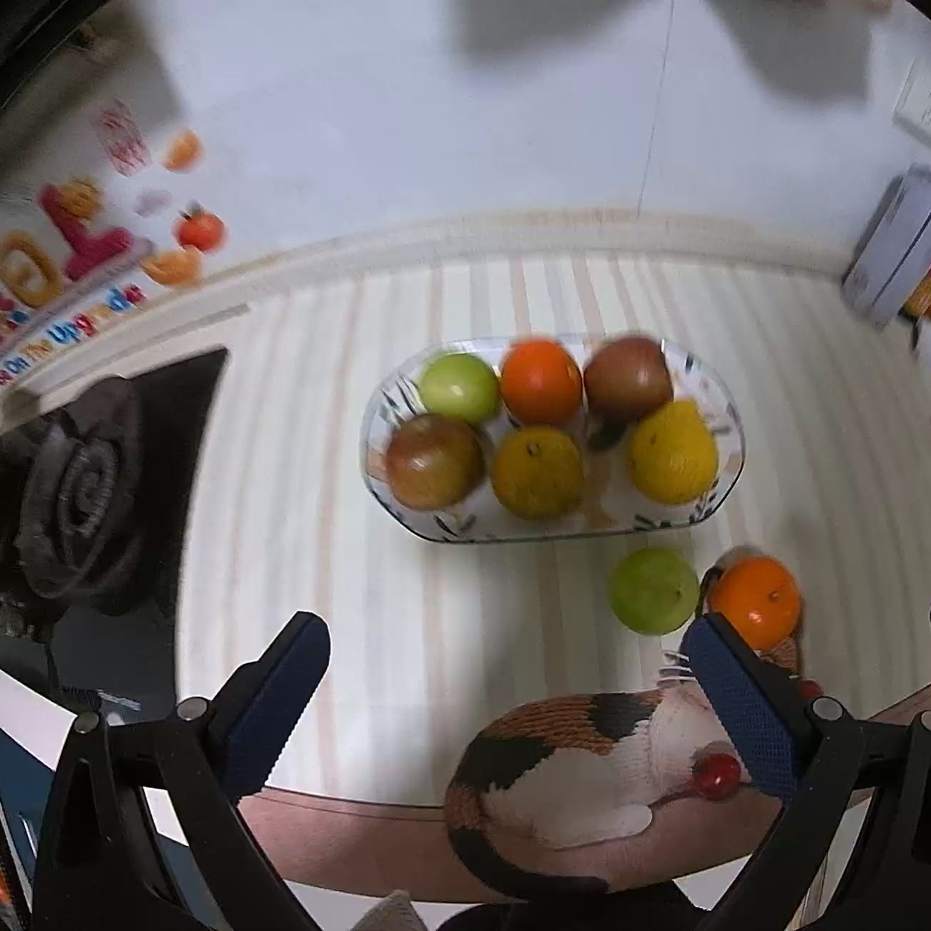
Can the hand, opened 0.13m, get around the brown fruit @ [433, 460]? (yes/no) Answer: yes
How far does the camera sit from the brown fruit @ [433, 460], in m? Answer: Roughly 0.255m.
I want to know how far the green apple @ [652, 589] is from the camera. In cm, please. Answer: Maybe 23.2cm.
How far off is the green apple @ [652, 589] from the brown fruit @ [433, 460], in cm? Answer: It's about 14.6cm.
